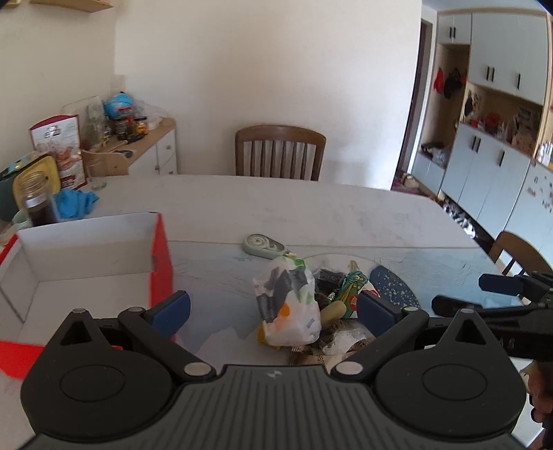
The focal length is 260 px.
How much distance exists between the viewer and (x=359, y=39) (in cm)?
99.0

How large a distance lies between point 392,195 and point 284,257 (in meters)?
0.523

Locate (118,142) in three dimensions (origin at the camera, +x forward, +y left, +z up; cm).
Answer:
(90.0, 65.2, 37.1)

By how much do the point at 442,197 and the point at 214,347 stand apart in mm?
2853

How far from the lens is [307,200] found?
623mm

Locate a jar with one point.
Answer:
(36, 204)

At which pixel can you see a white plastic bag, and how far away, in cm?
(290, 305), 25.9 cm

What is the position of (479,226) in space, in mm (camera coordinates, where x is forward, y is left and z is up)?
(1825, -1890, 34)

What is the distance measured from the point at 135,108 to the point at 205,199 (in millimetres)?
832

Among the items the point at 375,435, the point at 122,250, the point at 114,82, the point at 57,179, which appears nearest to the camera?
the point at 375,435

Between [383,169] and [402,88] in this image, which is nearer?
[402,88]

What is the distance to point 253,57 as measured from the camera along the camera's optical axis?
1035 mm

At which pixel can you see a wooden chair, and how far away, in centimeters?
[280, 152], 126.6 centimeters

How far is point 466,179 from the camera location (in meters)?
1.934

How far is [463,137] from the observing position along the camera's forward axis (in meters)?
1.907

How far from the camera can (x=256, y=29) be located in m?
0.952

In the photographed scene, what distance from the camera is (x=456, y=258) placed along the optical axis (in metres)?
0.475

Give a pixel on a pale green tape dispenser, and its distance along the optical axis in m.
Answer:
(264,245), 0.444 m

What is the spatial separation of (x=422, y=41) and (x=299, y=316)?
11.304ft

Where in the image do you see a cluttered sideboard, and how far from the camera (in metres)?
[145, 145], 0.866 metres

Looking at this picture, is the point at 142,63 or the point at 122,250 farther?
the point at 142,63

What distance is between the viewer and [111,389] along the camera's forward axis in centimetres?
4.4
